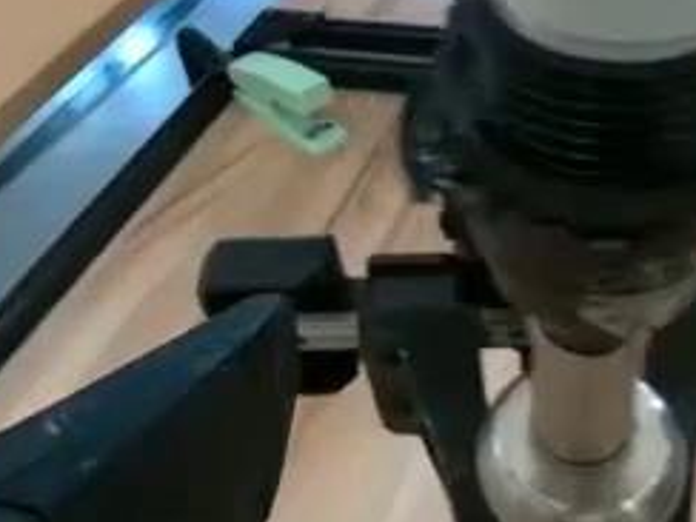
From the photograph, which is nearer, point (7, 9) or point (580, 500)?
point (580, 500)

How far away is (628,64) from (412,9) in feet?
2.470

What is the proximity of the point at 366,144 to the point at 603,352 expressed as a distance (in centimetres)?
55.7

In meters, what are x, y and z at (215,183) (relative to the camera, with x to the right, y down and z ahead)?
(-0.096, -0.058, 0.700)

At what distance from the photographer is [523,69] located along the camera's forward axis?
0.405ft

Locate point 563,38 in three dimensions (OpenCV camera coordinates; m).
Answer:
(0.028, -0.029, 0.117)

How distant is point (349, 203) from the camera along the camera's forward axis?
2.156 feet

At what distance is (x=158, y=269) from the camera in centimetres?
64.0

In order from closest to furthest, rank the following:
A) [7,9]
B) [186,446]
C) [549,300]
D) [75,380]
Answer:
[186,446]
[549,300]
[75,380]
[7,9]

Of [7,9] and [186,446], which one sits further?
[7,9]

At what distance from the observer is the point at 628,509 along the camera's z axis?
0.186 metres

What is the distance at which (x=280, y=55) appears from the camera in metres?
0.793

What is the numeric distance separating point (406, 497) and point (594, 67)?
1.275ft

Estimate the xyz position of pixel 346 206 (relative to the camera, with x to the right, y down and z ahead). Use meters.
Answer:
(0.001, -0.039, 0.658)

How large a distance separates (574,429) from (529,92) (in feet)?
0.267

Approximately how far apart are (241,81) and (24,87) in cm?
16.1

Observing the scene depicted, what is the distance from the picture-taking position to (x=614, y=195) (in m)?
0.125

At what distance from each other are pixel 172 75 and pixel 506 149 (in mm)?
716

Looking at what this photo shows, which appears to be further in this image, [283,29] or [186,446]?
[283,29]

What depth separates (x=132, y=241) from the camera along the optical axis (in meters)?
0.665

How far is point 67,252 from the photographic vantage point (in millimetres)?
644

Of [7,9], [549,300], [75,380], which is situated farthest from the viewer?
[7,9]

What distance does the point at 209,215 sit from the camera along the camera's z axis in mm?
674
